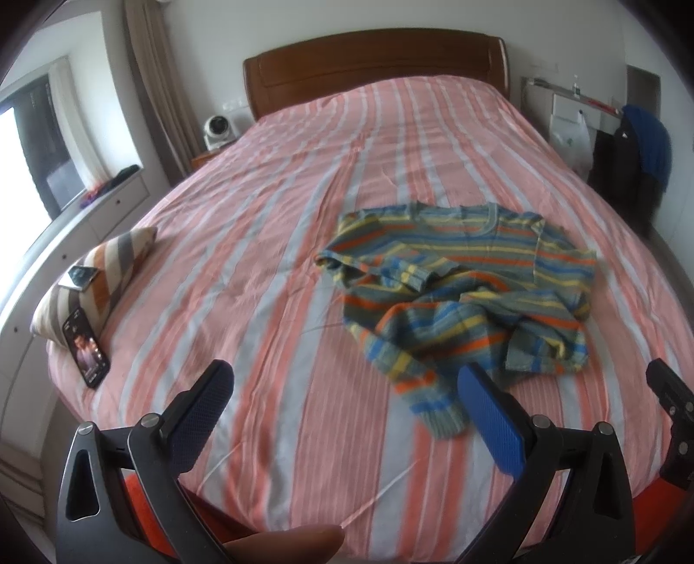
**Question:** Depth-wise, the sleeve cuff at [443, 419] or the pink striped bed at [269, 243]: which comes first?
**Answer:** sleeve cuff

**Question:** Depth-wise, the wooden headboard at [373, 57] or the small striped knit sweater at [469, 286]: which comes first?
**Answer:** small striped knit sweater

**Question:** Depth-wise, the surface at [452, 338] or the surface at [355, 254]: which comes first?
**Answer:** surface at [452, 338]

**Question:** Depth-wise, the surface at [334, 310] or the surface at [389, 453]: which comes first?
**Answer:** surface at [389, 453]

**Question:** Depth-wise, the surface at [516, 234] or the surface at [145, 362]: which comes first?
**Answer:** surface at [145, 362]

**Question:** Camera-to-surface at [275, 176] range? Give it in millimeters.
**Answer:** 694

